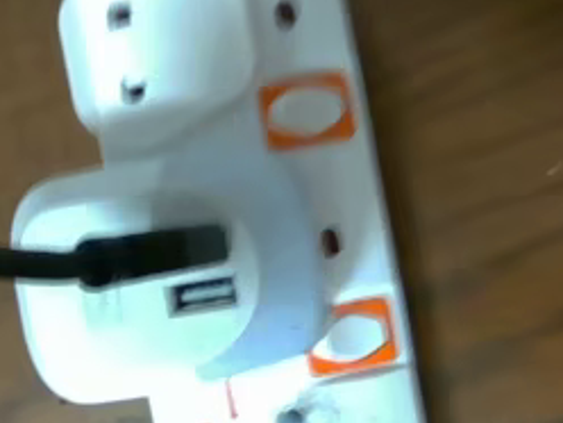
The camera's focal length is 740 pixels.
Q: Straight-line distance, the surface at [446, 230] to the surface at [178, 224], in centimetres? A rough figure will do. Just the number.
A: 8
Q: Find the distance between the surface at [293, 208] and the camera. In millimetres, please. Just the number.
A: 145
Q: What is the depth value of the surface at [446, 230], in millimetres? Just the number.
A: 196
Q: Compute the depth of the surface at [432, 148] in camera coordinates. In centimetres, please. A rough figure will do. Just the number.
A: 20
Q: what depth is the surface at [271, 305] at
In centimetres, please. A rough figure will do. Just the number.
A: 14
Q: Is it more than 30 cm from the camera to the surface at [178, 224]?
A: no
